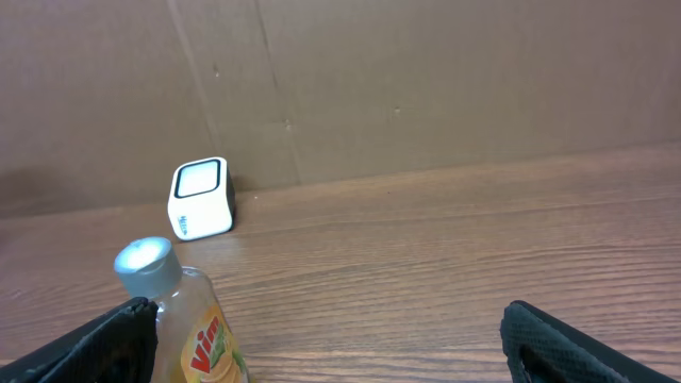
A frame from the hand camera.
Distance of pixel column 105, row 175 from the lens in cm?
Answer: About 71.0 centimetres.
the depth at pixel column 494, row 63 in cm?
Answer: About 52.7 centimetres.
Pixel column 388, row 211 is how far from the camera in cm?
Answer: About 50.9 centimetres.
Which sits closer to the camera, pixel column 601, row 217 or pixel column 372, row 75, in this frame?
Answer: Pixel column 601, row 217.
What depth does the camera see pixel column 85, row 225 at in cm?
Answer: About 66.6 centimetres.
From this vantage point, how far off is pixel column 335, row 333 in cm?
Answer: About 32.3 centimetres.
